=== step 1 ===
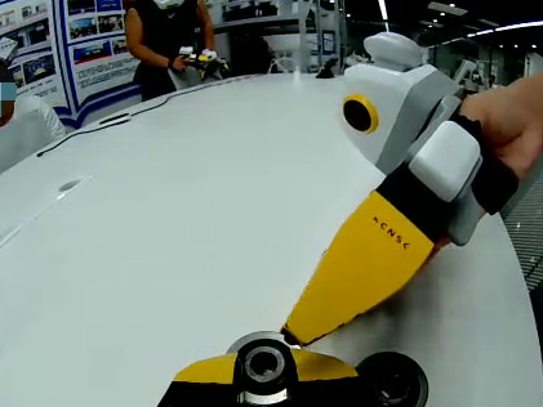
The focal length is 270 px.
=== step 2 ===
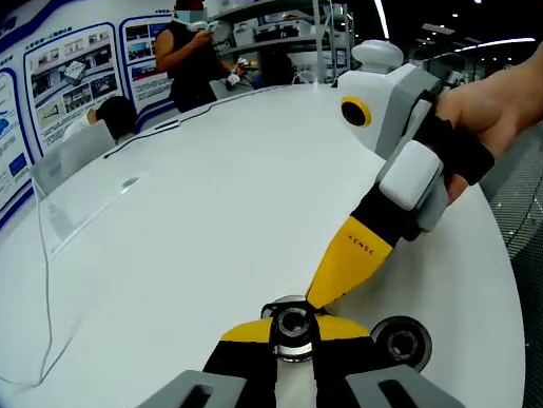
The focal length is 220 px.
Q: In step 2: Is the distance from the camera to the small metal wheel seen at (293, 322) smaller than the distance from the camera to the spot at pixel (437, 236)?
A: yes
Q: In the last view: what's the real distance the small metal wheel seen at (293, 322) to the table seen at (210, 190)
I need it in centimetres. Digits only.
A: 22.4
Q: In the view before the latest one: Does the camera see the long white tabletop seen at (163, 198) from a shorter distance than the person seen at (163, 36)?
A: yes
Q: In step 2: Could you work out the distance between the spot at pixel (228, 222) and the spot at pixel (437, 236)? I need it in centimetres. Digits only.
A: 22.1
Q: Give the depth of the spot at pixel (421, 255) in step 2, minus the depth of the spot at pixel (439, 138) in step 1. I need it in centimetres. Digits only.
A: 6.8
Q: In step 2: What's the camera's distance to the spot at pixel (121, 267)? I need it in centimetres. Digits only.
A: 20.1
